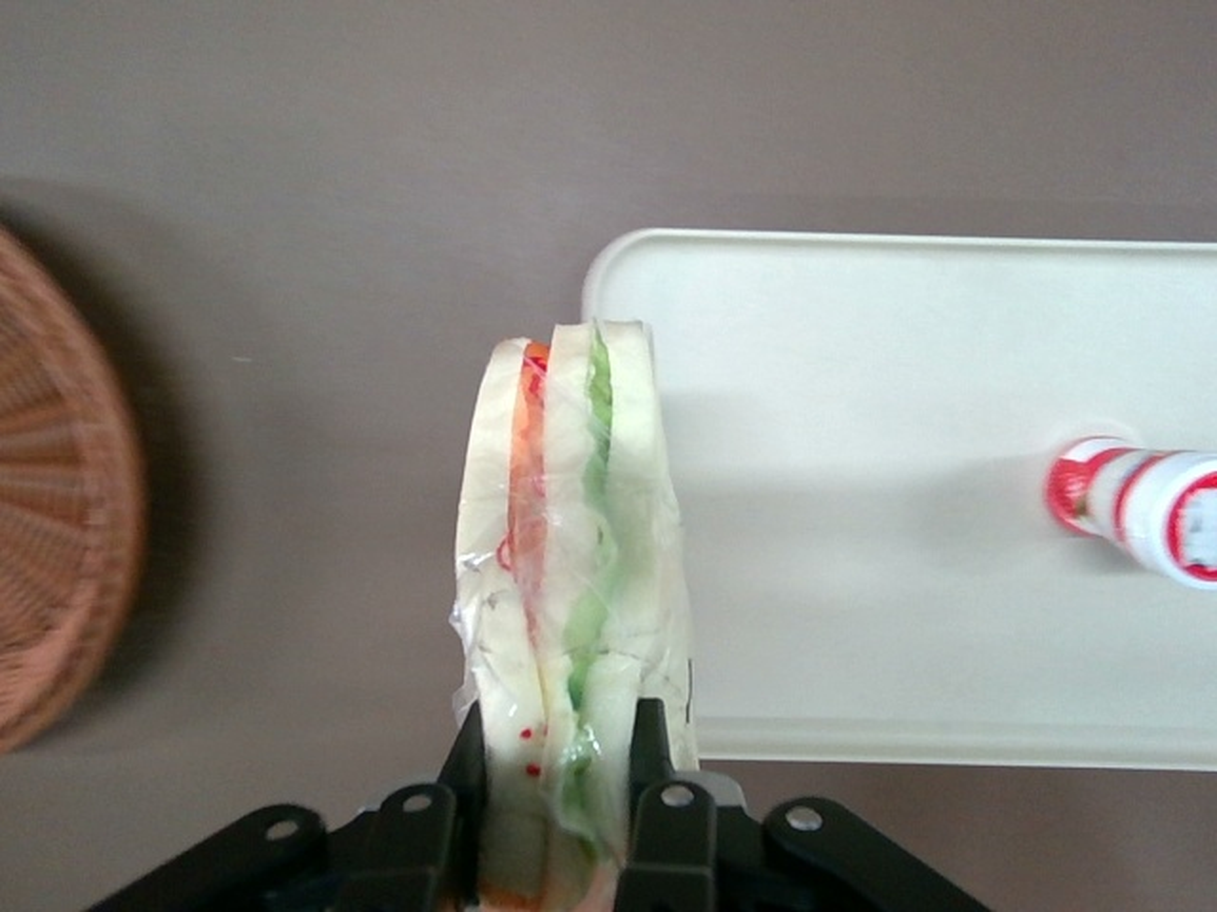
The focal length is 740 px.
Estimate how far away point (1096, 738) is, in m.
0.387
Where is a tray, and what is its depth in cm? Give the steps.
Pixel: (877, 394)
Endpoints: (894, 761), (907, 237)
Size in the image = sqrt((907 - 894)**2 + (761 - 237)**2) = 524 px
Real size ~ 26.8 cm
Depth = focal length * real size / size in the image = 740 * 26.8 / 524 = 37.8 cm
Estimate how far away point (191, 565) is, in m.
0.382
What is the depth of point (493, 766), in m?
0.127
